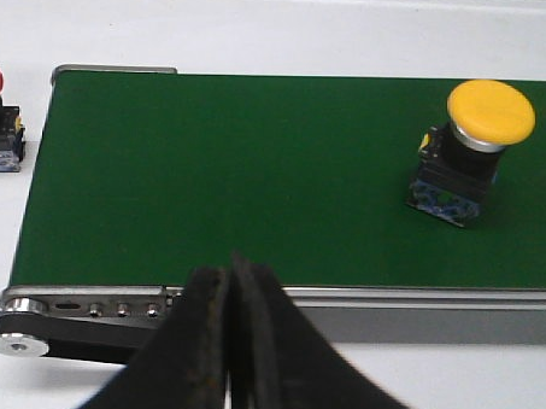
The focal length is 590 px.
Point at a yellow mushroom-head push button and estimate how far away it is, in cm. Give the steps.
Position in the image: (492, 116)
Opposite edges: (433, 214), (506, 85)
Size in pixels = √((506 − 433)² + (214 − 85)²) = 148 px
True size ≈ 7.6 cm
Distance = focal length × true size / size in pixels = 590 × 7.6 / 148 = 30.3 cm
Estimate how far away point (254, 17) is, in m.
0.526
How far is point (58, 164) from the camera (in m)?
0.336
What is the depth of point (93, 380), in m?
0.332
